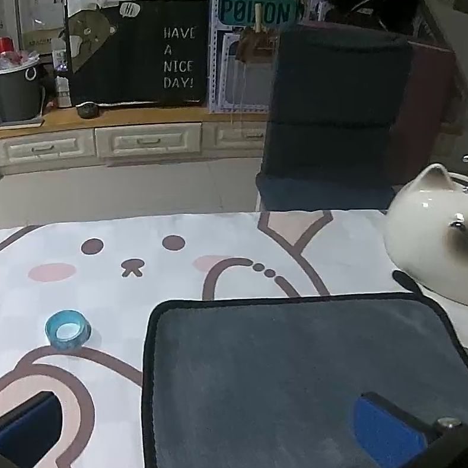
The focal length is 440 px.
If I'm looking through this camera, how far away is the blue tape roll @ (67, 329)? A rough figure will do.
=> About 381 millimeters
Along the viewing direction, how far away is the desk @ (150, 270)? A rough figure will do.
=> About 444 millimeters
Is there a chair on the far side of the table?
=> Yes, a dark chair stands on the far side of the table.
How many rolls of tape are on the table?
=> There is one roll of tape on the table.
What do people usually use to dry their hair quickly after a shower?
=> A hair dryer
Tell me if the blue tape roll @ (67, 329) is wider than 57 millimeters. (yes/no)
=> No
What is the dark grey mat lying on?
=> A white tablecloth with a cartoon animal print
